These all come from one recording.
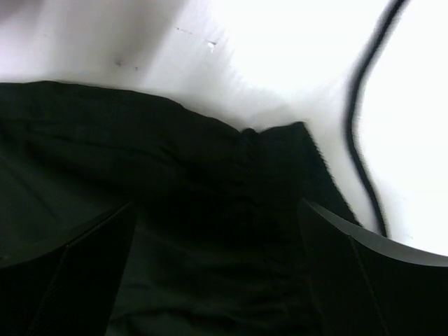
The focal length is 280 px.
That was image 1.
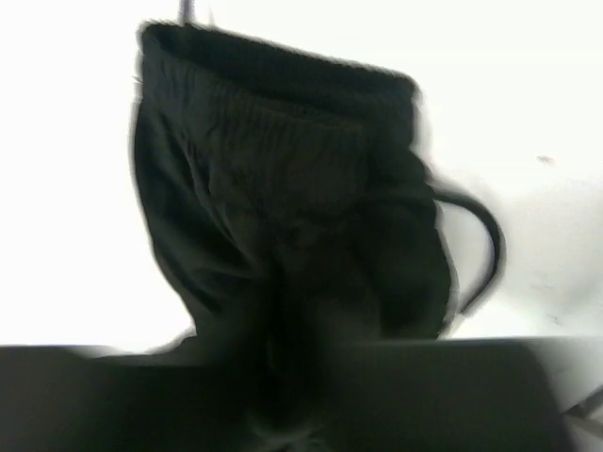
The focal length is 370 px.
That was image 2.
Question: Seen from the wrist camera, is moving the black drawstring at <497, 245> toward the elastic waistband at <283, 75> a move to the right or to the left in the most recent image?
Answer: left

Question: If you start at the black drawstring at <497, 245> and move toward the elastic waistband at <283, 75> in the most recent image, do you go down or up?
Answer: up

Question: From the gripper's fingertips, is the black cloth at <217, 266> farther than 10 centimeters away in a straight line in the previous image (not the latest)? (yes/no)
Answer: no

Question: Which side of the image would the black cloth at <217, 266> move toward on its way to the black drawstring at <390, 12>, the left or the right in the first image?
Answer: right

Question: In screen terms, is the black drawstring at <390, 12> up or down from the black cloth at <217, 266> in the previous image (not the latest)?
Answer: up

